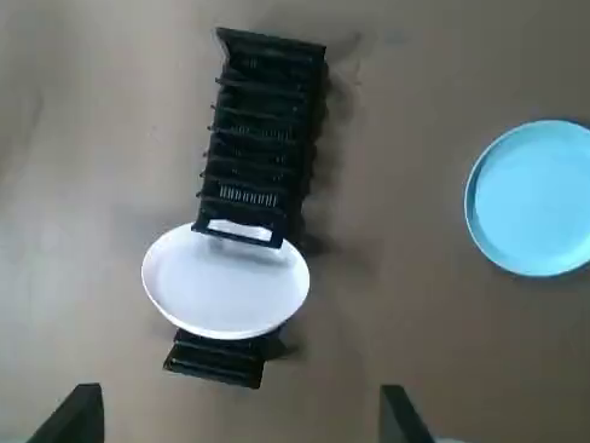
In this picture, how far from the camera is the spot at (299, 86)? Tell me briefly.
Looks like 549 mm.
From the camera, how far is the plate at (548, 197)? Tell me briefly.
585 mm, roughly.
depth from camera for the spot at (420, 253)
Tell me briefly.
Approximately 604 mm.
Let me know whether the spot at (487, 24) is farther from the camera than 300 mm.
Yes.
